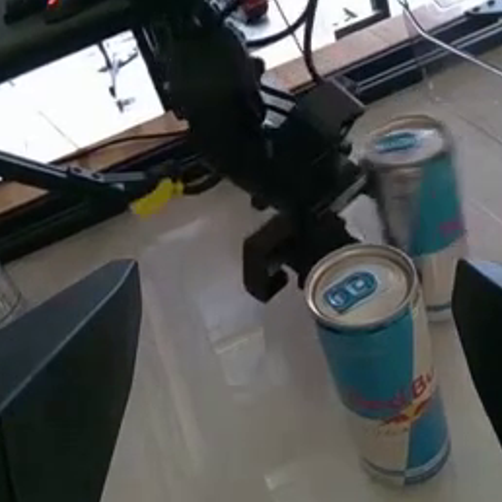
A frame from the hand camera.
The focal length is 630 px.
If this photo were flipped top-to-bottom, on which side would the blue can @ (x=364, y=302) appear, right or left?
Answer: right
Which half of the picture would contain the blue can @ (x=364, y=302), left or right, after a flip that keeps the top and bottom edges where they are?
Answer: left
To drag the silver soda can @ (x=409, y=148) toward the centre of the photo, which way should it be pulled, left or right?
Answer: left
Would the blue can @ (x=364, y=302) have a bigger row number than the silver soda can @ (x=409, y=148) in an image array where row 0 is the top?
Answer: yes
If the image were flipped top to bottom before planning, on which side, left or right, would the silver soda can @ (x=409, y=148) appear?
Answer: right
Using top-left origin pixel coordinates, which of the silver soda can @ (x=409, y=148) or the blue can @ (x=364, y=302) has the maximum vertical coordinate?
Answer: the blue can
